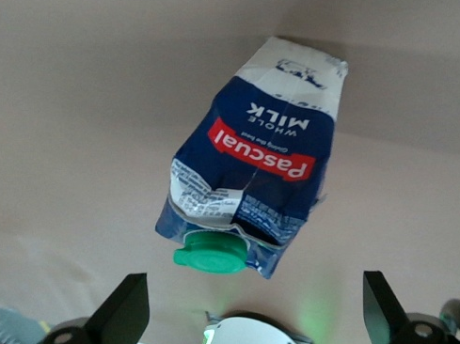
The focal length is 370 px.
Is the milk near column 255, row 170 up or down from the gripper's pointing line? up
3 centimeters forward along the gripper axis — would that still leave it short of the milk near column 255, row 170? no
